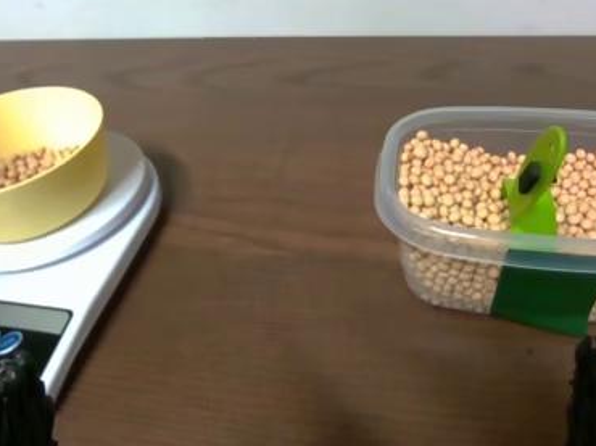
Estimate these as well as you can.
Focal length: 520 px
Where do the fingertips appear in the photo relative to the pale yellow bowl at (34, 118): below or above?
below
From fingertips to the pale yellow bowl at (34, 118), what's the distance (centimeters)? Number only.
33
